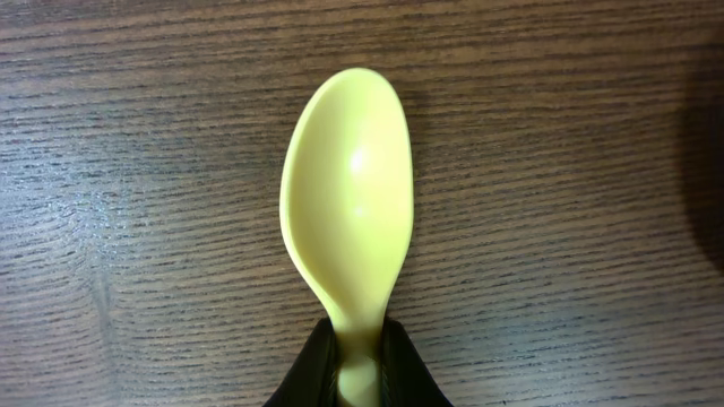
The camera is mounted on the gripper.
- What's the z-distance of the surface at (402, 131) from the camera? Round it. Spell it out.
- Nine centimetres.
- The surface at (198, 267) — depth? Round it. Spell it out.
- Ten centimetres.
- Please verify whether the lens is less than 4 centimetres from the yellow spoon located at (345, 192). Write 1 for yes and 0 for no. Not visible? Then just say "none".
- 0.
